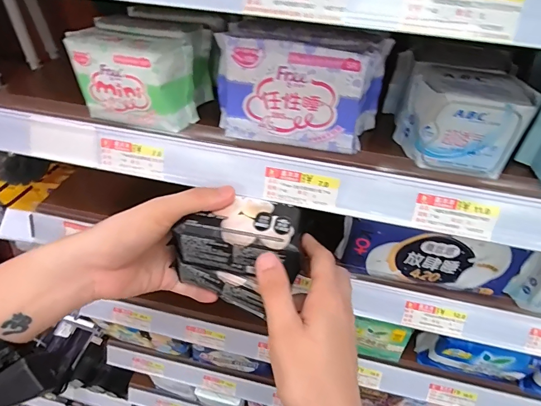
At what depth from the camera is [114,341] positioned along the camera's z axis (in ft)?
2.259

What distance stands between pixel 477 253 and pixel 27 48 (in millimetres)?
626

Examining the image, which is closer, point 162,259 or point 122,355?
point 162,259

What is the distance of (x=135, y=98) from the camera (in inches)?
12.37

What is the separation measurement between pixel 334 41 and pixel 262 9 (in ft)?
0.288

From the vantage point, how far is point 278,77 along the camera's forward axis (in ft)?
0.950

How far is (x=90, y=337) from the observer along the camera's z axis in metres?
0.939

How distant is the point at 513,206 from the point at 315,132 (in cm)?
16.9

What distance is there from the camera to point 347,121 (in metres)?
0.303

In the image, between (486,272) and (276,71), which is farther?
(486,272)

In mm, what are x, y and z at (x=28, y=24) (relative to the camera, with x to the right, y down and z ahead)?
(-332, -244, 505)

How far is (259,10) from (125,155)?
0.612 ft

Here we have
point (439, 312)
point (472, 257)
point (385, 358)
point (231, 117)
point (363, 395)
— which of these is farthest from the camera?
point (363, 395)

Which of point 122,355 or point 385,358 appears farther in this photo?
point 122,355

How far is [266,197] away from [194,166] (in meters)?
0.072

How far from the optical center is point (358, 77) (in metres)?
0.279

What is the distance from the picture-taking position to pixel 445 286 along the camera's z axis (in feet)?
1.284

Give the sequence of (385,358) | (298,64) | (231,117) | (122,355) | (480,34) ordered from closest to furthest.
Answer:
(480,34) < (298,64) < (231,117) < (385,358) < (122,355)

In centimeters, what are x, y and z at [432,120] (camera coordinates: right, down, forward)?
(12.7, -6.5, 28.9)

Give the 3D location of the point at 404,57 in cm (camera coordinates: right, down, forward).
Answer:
(12.3, -13.5, 33.9)

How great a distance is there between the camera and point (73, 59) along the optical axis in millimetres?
307

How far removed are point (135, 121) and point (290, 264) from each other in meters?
0.189

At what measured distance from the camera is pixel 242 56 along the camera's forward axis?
288 millimetres
